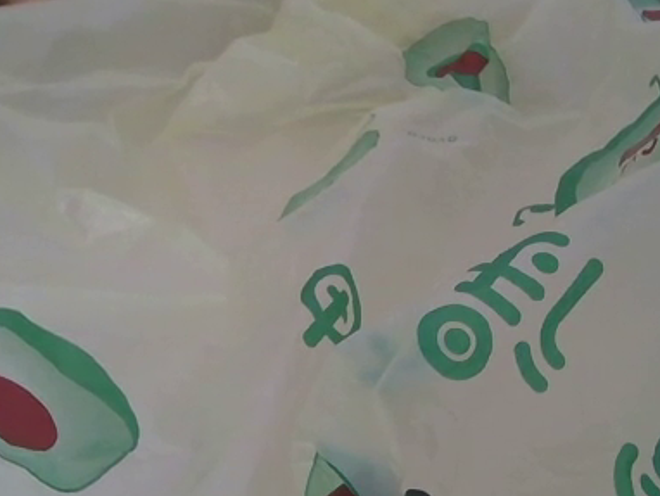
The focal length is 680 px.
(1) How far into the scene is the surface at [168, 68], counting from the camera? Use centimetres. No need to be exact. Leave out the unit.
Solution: 30
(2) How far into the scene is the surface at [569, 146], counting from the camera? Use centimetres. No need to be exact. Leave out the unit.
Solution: 25
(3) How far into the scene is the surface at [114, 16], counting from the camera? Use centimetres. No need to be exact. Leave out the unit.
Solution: 30
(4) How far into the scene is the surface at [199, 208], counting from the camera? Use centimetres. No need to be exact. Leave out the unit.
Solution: 28
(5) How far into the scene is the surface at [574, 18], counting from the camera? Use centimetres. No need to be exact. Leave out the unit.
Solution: 26
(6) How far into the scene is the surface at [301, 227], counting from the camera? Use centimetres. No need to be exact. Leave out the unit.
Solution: 26
